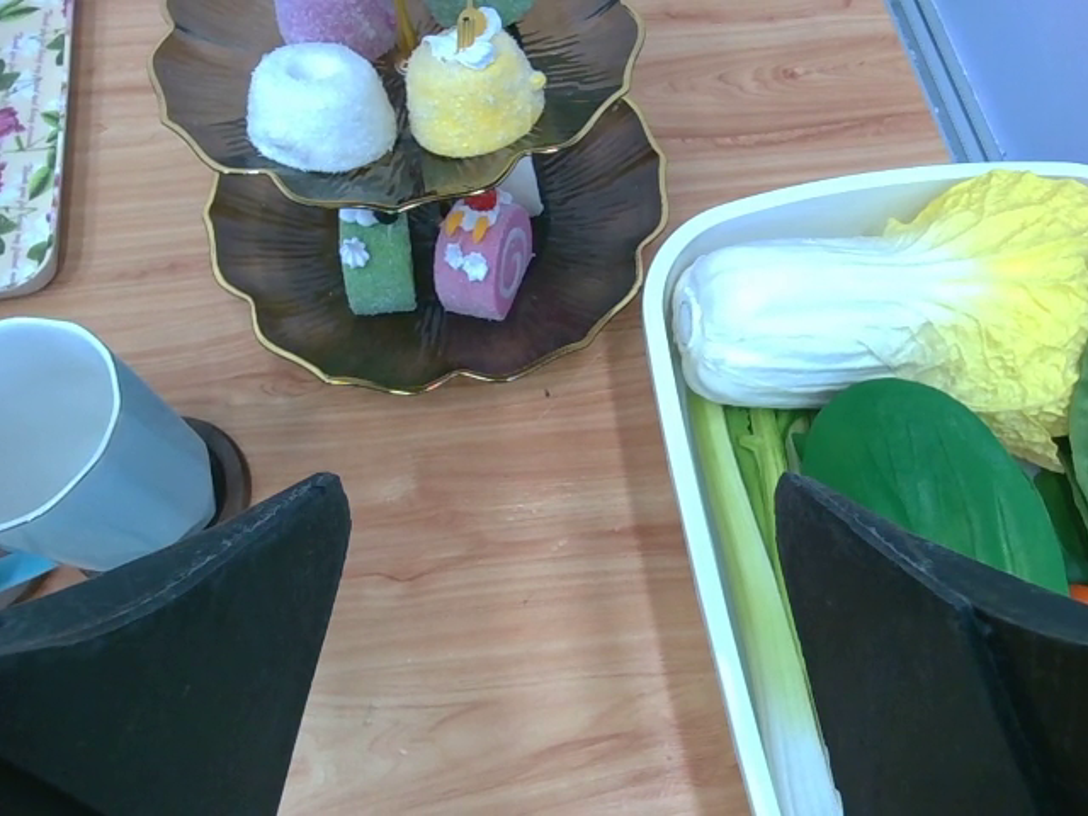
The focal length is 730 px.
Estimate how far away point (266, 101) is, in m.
0.271
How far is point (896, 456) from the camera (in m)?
0.289
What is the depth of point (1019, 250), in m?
0.311
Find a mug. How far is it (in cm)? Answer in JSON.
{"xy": [38, 446], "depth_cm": 29.0}
